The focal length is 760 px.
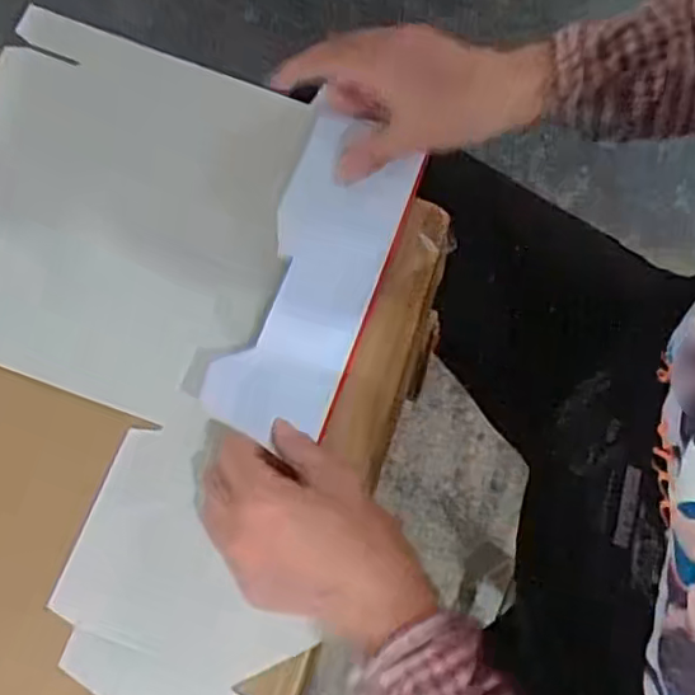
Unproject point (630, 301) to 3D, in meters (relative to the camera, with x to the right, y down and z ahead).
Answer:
(0.208, -0.034, 0.554)

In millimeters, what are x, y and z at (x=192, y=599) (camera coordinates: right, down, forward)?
(-84, 136, 412)

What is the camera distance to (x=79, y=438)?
0.43 metres

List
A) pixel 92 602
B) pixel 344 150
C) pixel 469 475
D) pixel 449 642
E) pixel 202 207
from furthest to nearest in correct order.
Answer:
pixel 469 475 → pixel 202 207 → pixel 344 150 → pixel 92 602 → pixel 449 642

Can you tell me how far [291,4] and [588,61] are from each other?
1250mm

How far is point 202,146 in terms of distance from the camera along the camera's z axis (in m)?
0.52

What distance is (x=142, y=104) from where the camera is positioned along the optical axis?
507 millimetres

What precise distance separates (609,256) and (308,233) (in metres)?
0.24

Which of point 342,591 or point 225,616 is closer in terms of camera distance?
point 342,591

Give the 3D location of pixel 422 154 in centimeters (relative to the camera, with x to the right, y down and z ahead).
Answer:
(4.6, -11.8, 46.4)

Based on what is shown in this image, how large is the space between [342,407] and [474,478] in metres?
0.73

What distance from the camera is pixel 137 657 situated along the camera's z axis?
0.41 metres

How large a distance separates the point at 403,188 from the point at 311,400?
144mm

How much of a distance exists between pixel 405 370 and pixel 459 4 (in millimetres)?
1295

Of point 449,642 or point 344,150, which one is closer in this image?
point 449,642

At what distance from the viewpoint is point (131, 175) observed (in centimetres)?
52.0

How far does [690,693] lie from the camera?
0.21 meters

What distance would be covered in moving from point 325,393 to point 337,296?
59mm

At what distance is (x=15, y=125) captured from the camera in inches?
19.75

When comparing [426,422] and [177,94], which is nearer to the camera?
[177,94]

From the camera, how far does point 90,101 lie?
50.6 centimetres

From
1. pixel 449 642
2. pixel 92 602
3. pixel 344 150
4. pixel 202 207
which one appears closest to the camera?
pixel 449 642

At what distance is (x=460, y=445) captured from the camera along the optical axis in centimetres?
115.7
